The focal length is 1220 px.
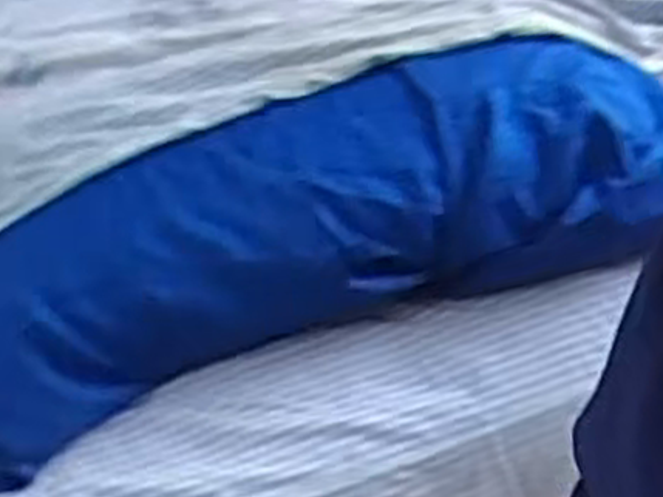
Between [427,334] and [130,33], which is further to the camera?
[130,33]

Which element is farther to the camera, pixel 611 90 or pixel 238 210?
pixel 611 90

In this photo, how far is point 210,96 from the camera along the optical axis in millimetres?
1114

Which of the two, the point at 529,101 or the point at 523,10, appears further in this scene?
the point at 523,10

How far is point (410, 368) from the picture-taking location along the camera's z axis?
1054 mm

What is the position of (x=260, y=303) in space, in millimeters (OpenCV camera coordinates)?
(-58, 45, 1021)

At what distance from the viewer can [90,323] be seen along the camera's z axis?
39.17 inches

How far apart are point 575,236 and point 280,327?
0.900 feet

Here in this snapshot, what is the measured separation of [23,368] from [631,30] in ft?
2.477

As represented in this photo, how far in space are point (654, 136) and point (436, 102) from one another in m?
0.205

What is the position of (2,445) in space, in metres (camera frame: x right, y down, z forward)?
(-0.249, 0.149, 0.966)

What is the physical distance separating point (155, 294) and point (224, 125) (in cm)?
18.1

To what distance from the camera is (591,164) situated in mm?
1070

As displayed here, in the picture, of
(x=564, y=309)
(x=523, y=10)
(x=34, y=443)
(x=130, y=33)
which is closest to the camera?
(x=34, y=443)

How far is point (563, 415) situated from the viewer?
3.462 feet

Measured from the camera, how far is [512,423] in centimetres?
104.2

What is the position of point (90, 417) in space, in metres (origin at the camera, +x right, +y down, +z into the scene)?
(-0.189, 0.132, 0.992)

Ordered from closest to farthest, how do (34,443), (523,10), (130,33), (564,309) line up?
(34,443) < (564,309) < (523,10) < (130,33)

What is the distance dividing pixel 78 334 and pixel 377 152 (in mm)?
289

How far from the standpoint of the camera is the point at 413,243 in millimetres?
1039

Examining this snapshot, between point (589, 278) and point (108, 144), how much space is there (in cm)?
44.5

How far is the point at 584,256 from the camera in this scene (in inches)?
43.18

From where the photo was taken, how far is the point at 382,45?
3.802 ft
